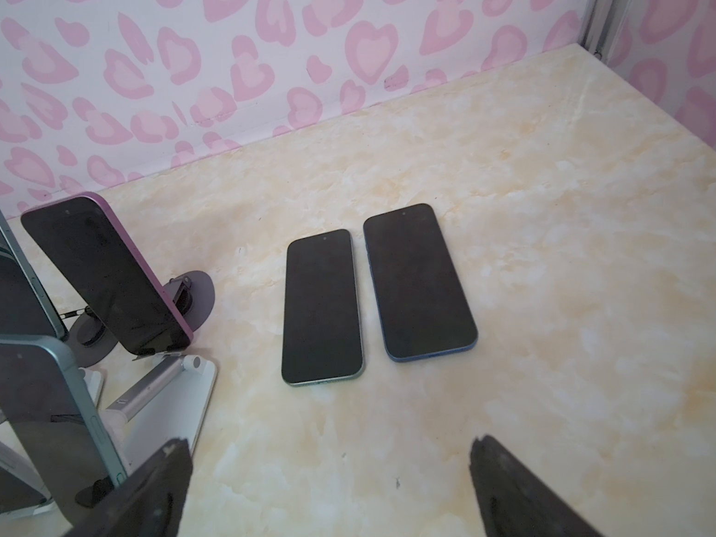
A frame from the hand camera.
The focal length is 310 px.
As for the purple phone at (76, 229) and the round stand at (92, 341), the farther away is the round stand.
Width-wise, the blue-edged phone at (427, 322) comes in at 2.8 in.
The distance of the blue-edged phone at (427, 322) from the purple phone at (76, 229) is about 10.9 in.
